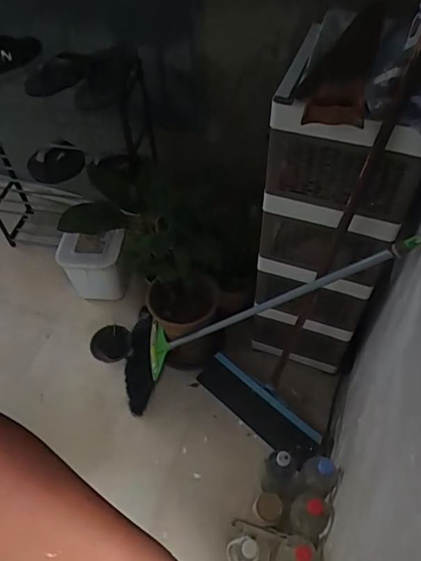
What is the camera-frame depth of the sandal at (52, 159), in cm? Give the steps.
Edge pixels: (29, 173), (84, 153)
True size across the view ≈ 18.8 cm
Size in the image = √((84 - 29)² + (173 - 153)²) = 59 px
Focal length ≈ 450 px
Distance from the camera = focal length × true size / size in the image = 450 × 18.8 / 59 = 143.4 cm
